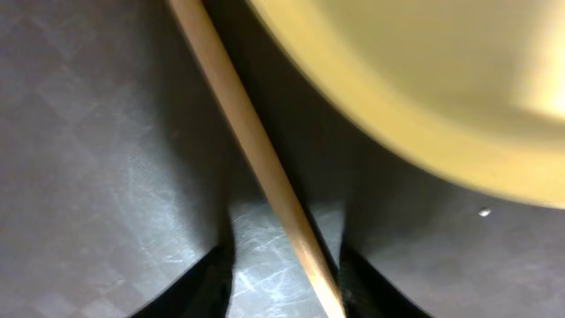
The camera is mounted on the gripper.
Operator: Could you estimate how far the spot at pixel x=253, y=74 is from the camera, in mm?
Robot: 73 mm
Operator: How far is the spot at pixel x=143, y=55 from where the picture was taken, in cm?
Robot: 7.0 cm
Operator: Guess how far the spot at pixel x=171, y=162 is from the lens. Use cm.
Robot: 8.1 cm
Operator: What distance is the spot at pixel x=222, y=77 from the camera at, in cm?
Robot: 7.2 cm
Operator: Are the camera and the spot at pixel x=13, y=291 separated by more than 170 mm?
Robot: nope
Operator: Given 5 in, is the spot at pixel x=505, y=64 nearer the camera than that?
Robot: yep
